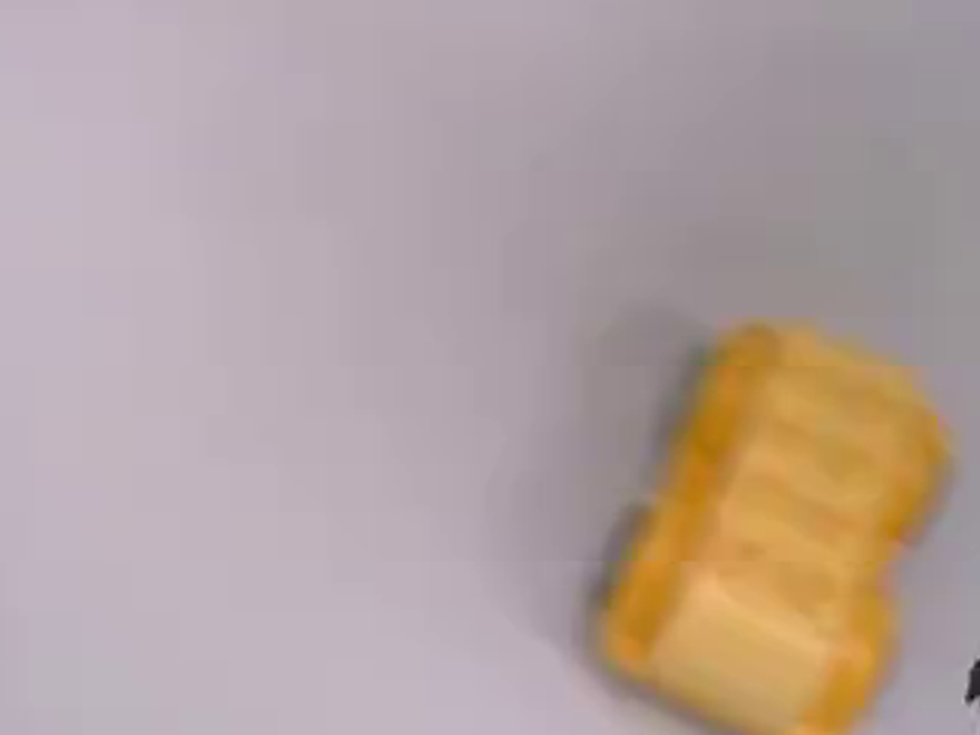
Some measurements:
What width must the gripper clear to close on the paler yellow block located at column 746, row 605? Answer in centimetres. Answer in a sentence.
The span of the paler yellow block located at column 746, row 605 from edge to edge is 5.9 centimetres.

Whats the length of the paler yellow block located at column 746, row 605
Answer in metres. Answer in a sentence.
In real life, the paler yellow block located at column 746, row 605 is about 0.094 metres long.

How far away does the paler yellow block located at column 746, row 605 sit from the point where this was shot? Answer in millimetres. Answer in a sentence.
The camera sees the paler yellow block located at column 746, row 605 at a depth of 255 millimetres.

